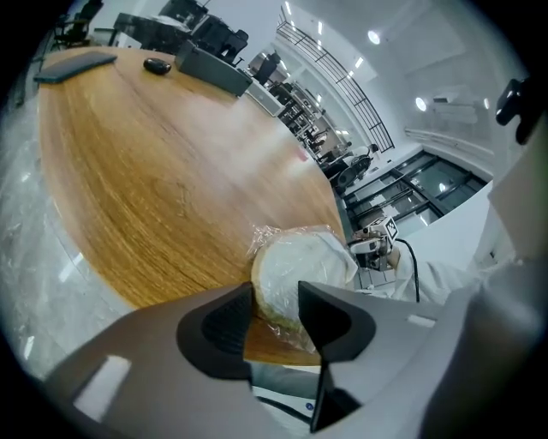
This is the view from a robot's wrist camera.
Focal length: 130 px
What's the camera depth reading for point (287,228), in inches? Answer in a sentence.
Point (287,228) has a depth from the camera of 7.8 in.

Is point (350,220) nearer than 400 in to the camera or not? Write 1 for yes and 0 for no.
1

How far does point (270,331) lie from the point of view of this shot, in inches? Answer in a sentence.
Point (270,331) is at a depth of 4.2 in.

